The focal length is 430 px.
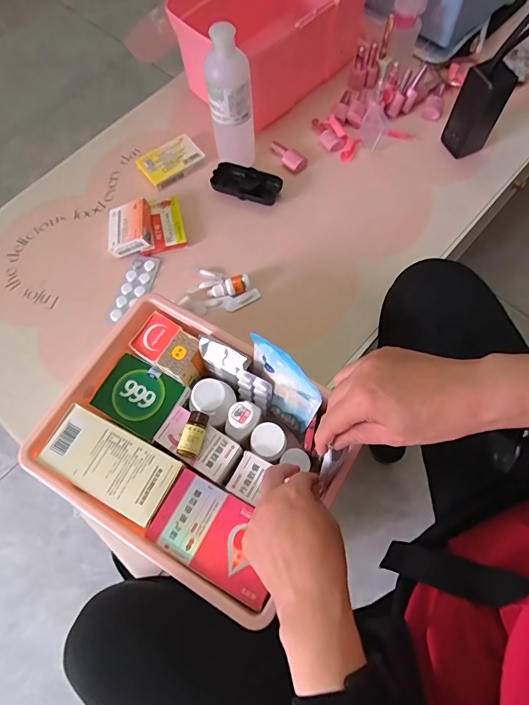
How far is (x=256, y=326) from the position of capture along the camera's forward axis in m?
0.634

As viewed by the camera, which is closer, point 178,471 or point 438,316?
point 178,471

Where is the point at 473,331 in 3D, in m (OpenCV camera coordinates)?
(0.246, -0.024, 0.504)

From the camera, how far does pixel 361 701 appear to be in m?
0.273

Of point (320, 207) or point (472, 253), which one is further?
point (472, 253)

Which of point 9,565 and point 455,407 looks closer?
point 455,407

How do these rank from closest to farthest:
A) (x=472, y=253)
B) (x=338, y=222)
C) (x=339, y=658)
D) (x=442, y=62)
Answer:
(x=339, y=658)
(x=338, y=222)
(x=442, y=62)
(x=472, y=253)

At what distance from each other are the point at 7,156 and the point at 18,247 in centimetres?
79.4

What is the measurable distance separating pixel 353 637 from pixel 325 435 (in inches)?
5.59

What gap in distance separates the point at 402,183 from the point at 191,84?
0.419 meters

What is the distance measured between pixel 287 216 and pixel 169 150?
23.7 cm

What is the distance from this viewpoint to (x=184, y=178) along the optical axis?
0.708 metres

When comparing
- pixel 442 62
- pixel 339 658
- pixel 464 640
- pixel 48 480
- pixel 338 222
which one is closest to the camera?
pixel 339 658

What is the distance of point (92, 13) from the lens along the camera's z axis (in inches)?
56.86

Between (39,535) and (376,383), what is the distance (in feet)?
2.587

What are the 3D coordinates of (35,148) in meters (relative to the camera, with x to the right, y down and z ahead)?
(-0.675, -0.602, 1.260)

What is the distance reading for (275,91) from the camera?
80.4 cm

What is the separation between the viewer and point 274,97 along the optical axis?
2.657 ft

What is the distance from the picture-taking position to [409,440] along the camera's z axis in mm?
322

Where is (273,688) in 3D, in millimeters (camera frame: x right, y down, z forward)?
(7, 283, 360)

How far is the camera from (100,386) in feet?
1.667

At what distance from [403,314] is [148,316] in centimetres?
31.2

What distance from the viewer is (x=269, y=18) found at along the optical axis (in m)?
0.848
